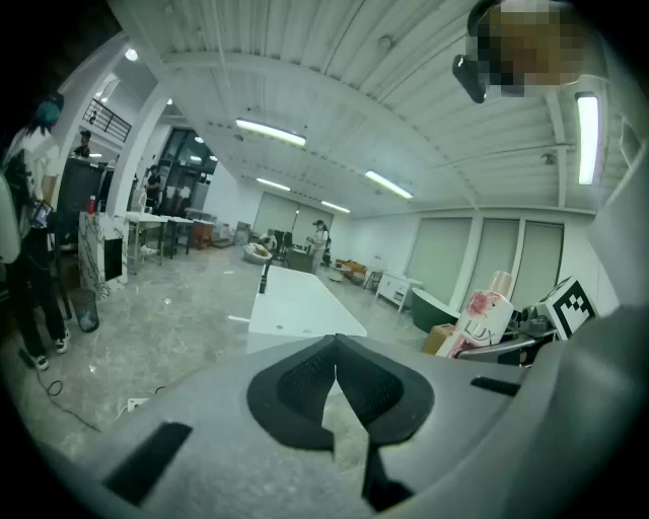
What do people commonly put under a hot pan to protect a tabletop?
A trivet
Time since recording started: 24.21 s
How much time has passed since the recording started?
24.21 s have passed since the recording started.
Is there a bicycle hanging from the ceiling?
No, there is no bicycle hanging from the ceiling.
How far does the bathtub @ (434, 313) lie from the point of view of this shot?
2.43 metres
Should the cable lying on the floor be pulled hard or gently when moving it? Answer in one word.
Gently
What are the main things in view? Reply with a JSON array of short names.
["gripper", "white table", "ceiling lights", "people", "waste bin", "window blinds", "green tub", "black-and-white marker", "cardboard box", "cable"]
